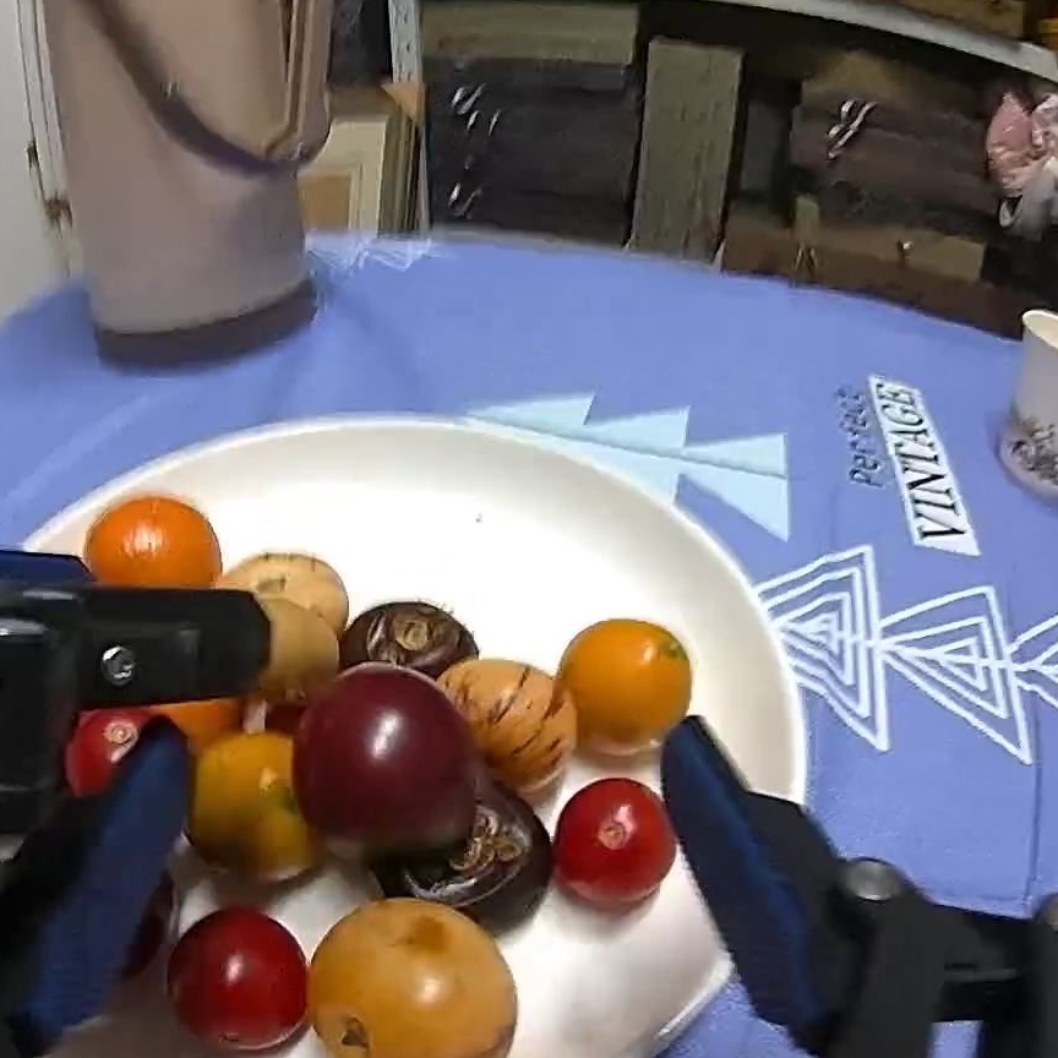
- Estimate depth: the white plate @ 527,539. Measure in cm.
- 27.6 cm.
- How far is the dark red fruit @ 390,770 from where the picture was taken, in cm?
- 14.2 cm.
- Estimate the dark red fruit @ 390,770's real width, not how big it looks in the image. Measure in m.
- 0.039 m.
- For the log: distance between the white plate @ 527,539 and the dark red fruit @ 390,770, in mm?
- 148 mm.
